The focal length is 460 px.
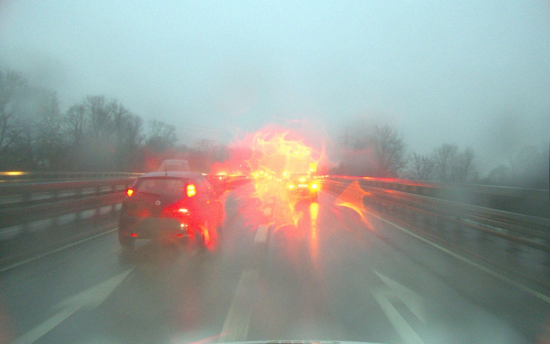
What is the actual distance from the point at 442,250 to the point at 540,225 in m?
2.09

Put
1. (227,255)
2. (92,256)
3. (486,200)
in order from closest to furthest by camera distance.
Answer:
(92,256) < (227,255) < (486,200)

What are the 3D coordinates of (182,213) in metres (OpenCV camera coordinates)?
(-1.59, 0.69, 7.59)

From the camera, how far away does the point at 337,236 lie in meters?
11.0

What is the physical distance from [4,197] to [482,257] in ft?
29.3

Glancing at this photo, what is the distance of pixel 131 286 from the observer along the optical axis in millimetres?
7297

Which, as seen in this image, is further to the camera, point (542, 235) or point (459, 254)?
point (459, 254)

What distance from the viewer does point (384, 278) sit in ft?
22.1

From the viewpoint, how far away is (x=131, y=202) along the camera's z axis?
7.44 m

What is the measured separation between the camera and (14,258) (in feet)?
24.9

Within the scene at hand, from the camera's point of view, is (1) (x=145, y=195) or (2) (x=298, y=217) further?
(2) (x=298, y=217)

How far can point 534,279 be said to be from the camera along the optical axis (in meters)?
6.60

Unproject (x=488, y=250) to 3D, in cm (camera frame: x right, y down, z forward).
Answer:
(398, 147, 881)

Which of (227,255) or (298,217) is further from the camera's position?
(298,217)

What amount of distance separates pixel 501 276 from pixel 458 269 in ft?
2.20

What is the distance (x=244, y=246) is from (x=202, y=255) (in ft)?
5.32

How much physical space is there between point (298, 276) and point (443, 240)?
483 centimetres

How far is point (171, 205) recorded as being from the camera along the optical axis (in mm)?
7566

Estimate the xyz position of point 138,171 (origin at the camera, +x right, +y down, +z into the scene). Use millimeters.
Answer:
(-2313, 39, 7602)

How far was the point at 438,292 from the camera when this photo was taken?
5908mm

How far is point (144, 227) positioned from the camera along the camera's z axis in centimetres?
748

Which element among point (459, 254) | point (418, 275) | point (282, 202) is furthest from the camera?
point (282, 202)

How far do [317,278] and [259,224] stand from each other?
6.25 meters
